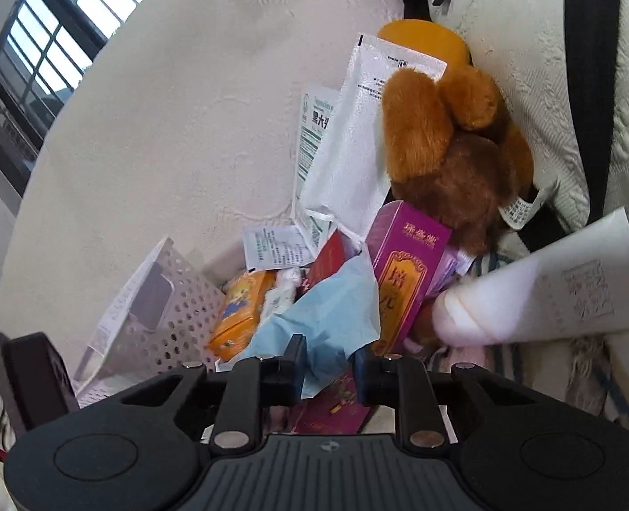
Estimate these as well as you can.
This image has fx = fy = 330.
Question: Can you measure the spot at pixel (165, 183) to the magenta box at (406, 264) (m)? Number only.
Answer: 0.393

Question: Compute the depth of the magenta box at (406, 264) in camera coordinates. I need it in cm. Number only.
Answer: 18.6

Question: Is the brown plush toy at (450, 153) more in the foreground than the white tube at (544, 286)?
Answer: no

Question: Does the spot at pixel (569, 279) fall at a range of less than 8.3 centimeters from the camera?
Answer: no

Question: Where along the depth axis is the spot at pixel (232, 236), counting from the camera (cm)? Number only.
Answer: 45.7

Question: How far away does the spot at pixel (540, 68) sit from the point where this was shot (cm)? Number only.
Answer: 12.1

